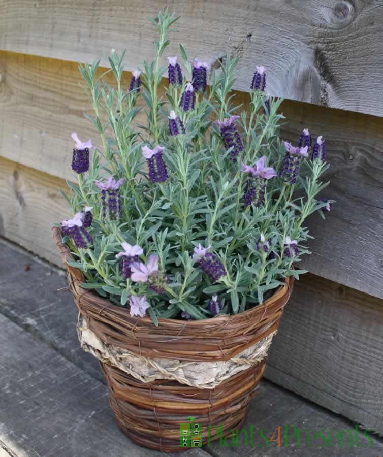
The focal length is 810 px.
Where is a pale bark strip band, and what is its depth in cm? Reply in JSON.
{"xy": [171, 366], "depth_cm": 69.9}
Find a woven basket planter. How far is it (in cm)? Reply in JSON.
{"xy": [174, 363], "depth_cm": 70.0}
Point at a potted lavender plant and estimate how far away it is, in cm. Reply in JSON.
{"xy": [184, 239], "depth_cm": 71.5}
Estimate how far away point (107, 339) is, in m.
0.71
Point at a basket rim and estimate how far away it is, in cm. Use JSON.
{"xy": [147, 319], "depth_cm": 68.2}
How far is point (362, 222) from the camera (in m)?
0.78
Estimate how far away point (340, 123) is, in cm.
78.8
